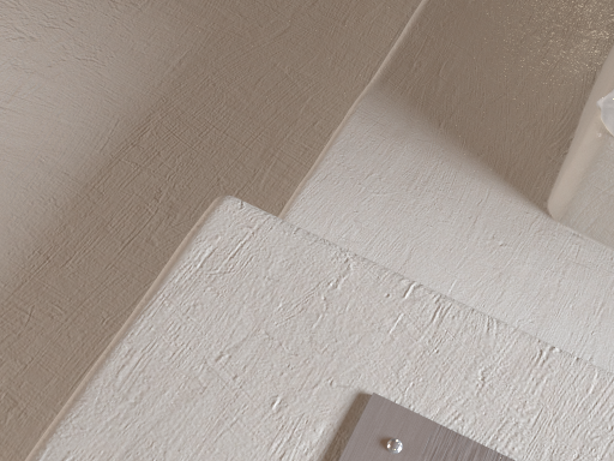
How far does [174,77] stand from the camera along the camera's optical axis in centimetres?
221

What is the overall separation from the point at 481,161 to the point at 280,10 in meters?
0.69

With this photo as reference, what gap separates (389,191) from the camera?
6.05 ft

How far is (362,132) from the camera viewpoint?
1.92 m

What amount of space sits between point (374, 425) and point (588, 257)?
801 millimetres

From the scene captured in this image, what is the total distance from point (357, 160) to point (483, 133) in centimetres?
25

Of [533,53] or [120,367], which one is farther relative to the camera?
[533,53]

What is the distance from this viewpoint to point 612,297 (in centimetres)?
177

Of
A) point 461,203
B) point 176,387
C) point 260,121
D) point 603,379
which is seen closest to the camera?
point 176,387

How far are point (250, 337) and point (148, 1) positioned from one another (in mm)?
1311

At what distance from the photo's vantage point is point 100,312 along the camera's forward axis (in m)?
1.86

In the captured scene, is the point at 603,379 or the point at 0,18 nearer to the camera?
the point at 603,379

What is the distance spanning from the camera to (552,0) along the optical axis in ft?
7.23

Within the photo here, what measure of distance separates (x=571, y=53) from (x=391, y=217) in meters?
0.60

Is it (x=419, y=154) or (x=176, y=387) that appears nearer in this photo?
(x=176, y=387)

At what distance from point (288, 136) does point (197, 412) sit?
110 centimetres

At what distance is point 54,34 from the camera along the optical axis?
7.34 feet

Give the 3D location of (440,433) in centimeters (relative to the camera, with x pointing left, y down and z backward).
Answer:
(-15, 22, -115)

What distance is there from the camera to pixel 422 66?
2.04 meters

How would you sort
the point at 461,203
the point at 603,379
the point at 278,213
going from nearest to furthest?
the point at 603,379
the point at 461,203
the point at 278,213

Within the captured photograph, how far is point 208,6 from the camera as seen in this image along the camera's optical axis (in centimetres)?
235

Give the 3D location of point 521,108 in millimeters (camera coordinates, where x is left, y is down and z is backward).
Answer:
(-405, -230, -2005)

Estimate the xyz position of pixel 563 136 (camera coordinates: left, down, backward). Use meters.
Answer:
(-0.48, -0.18, -1.98)
